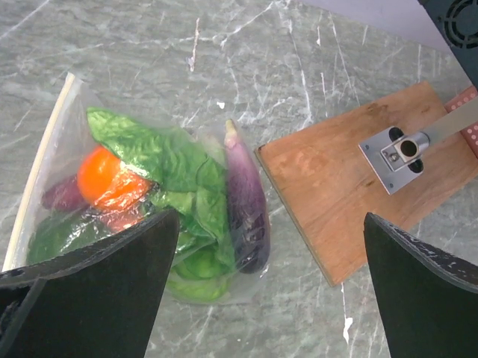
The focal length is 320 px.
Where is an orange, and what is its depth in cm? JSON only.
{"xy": [111, 186], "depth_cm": 25.9}
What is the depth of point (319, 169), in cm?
48.8
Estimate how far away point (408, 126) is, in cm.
60.4
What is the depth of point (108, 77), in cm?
41.8
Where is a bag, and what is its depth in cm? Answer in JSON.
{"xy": [120, 167], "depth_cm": 25.5}
